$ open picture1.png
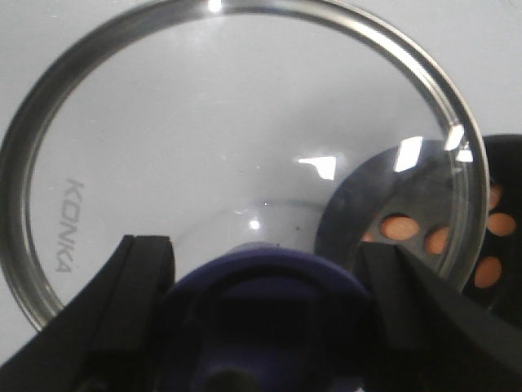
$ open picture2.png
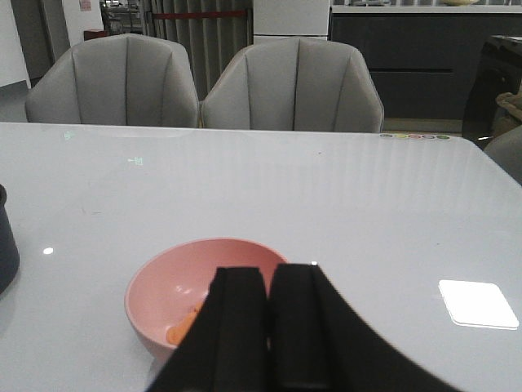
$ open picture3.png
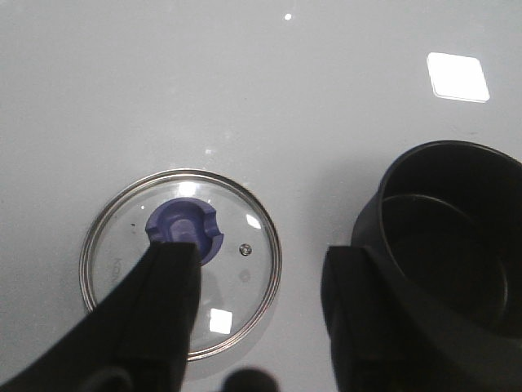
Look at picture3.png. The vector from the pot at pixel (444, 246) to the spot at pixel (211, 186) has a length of 235 mm.
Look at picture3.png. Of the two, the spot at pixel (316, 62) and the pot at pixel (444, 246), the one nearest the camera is the pot at pixel (444, 246).
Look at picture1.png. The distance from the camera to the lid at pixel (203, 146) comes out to 270 mm.
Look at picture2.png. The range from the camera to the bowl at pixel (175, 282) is 382 mm.
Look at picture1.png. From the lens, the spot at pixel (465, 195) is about 240 mm away.
